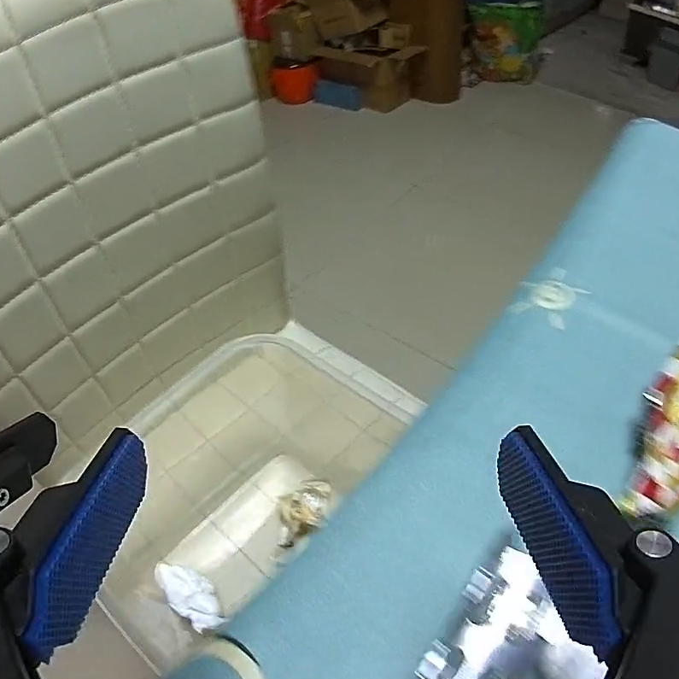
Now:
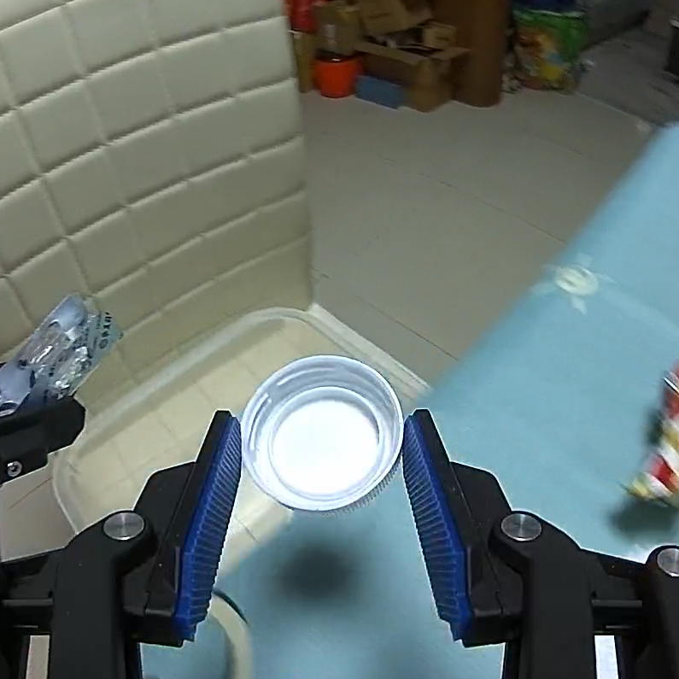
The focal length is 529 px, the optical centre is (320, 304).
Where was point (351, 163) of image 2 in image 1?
[315, 170]
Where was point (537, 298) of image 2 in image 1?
[515, 318]
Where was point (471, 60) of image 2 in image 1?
[429, 57]
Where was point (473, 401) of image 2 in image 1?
[461, 431]
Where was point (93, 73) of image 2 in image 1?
[53, 111]
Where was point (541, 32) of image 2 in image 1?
[497, 24]
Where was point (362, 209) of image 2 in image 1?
[329, 216]
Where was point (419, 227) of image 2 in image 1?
[388, 230]
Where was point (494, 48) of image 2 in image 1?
[451, 44]
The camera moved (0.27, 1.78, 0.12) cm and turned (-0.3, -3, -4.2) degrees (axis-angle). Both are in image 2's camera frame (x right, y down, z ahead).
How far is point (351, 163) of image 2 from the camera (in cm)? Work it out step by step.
Same point in image 1: (315, 170)
Lens distortion: small
Without the rotation = (315, 170) rotated by (0.3, 3, 4.2) degrees = (353, 168)
Shift in y = 168 − 163 = 5 px, too small to triangulate
Depth by eye ≈ 180.6 cm
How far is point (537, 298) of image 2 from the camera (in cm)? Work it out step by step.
Same point in image 1: (515, 318)
Lens distortion: too large to triangulate
Depth by eye ≈ 27.1 cm
